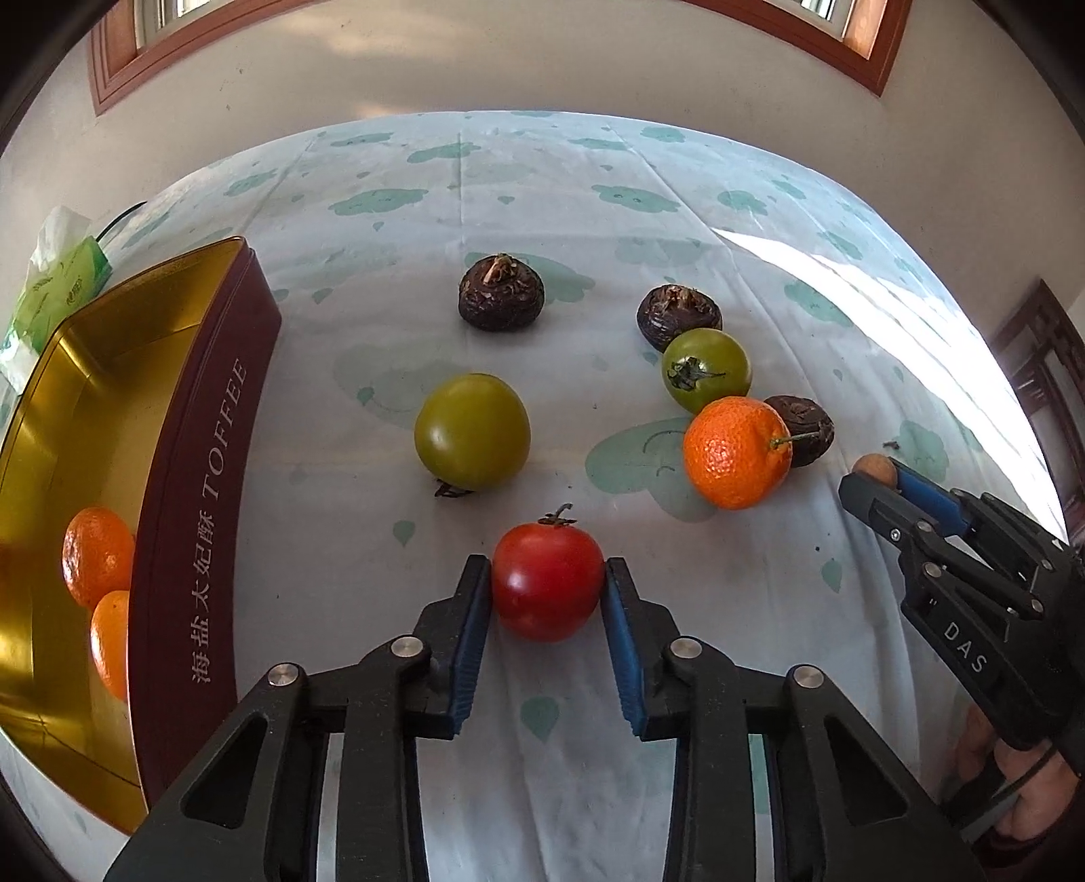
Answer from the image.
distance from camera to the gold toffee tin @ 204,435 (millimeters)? Depth: 106 mm.
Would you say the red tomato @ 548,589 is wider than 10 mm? Yes.
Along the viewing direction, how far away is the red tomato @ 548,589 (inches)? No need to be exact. I'd say 4 in.
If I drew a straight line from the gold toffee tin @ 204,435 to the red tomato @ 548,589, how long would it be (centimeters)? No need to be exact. 12 cm
